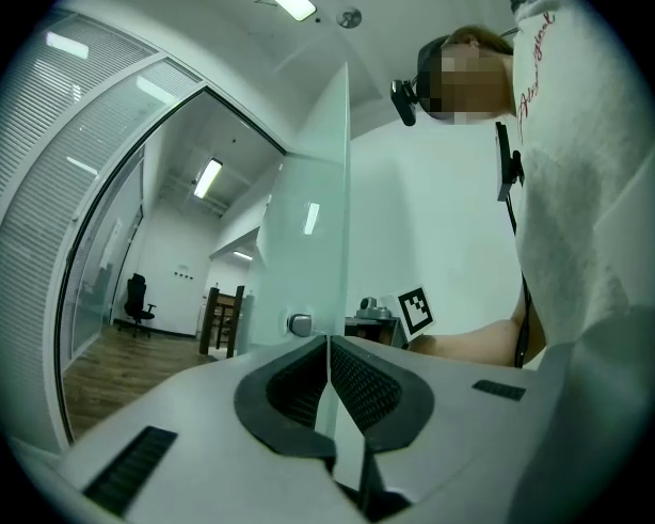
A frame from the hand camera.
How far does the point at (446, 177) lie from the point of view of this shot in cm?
65cm
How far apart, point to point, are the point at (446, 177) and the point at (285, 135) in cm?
129cm
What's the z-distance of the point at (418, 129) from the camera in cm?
82cm
